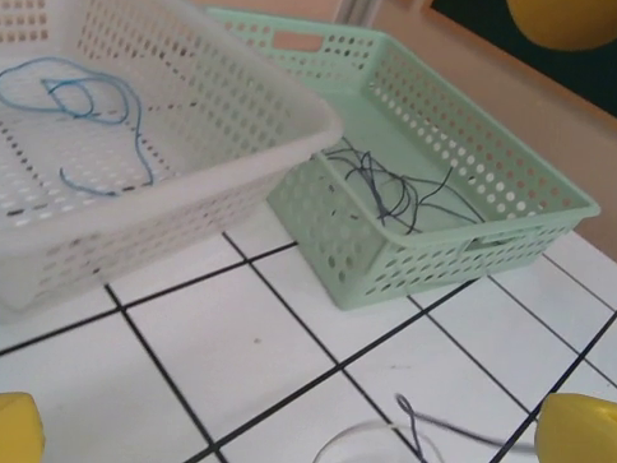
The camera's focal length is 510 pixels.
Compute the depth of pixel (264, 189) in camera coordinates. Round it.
Roughly 35cm
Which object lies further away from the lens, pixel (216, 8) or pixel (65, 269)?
Pixel (216, 8)
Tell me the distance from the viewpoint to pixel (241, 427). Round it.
Roughly 27cm
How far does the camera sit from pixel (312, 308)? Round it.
Roughly 35cm
